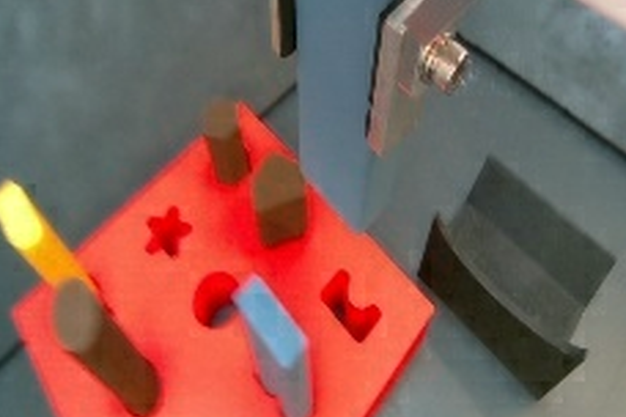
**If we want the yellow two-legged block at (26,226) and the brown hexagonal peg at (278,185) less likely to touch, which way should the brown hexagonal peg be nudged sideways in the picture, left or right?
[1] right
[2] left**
1

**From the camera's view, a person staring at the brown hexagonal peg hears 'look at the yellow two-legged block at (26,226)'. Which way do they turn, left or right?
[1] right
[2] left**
2

